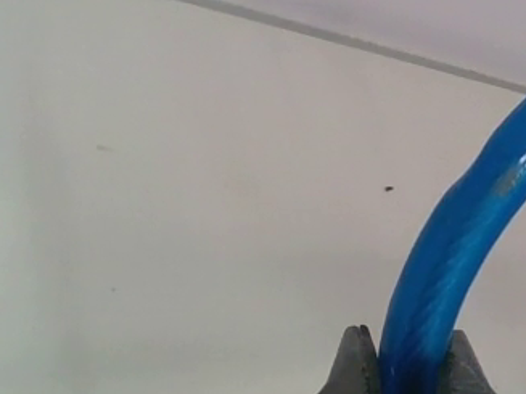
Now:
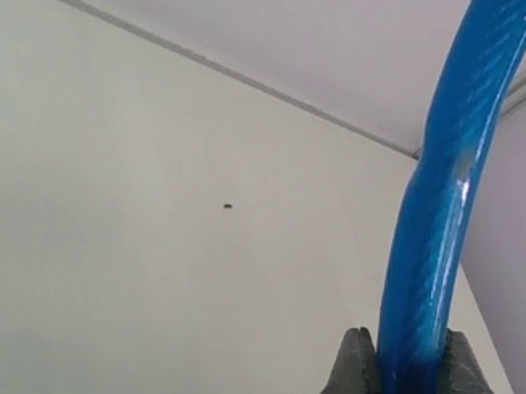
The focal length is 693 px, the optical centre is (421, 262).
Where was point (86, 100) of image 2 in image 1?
[251, 105]
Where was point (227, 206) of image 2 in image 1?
[388, 189]
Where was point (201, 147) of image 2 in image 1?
[361, 133]
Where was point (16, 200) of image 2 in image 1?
[196, 210]
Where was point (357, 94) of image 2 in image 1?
[518, 53]
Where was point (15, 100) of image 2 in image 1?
[189, 116]
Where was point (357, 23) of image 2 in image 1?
out of view
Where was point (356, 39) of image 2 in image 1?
out of view
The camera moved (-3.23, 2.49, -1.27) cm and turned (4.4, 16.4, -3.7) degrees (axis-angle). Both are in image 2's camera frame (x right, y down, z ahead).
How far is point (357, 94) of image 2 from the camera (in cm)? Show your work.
In image 1: (518, 53)
Lens distortion: small
Corrected for the turn = (518, 53) rotated by (-4.4, -16.4, 3.7) degrees = (330, 111)
Parallax in x = 330 - 357 = -27 px
Pixels from centre = 330 - 421 = -91 px
Depth = (focal length × move right - pixels from centre × move ahead) / parallax = (693 × (-3.23) - (-91) × (-1.27)) / (-27) = (-2238.39 - 115.57) / (-27) = -2353.96 / (-27) = 87.2 cm
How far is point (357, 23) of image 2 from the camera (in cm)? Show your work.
In image 1: out of view, so can't triangulate
Depth by eye ≈ 77.6 cm
